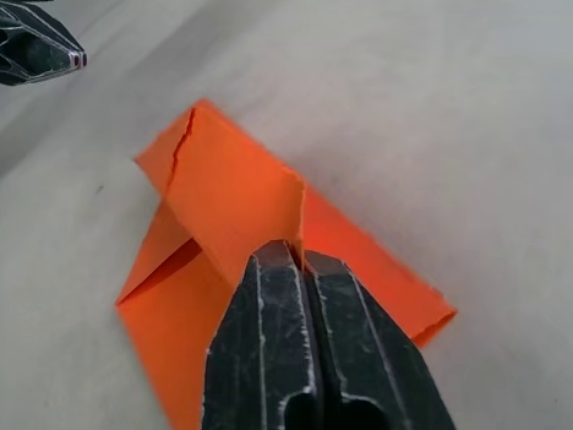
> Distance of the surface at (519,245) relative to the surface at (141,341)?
4.4 inches
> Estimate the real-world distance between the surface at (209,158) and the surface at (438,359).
3.2 inches
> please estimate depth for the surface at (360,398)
2.3 inches
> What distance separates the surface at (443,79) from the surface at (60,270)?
6.3 inches
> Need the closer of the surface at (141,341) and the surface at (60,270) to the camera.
the surface at (141,341)
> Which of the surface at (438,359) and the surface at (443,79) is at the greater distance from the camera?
the surface at (443,79)
